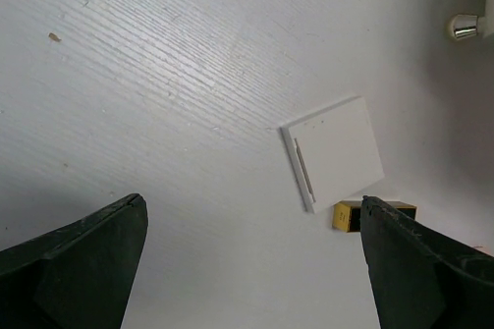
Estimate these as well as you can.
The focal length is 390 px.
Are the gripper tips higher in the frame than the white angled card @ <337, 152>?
no
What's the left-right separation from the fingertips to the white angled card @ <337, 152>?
0.063 metres right
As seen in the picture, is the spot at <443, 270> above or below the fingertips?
below
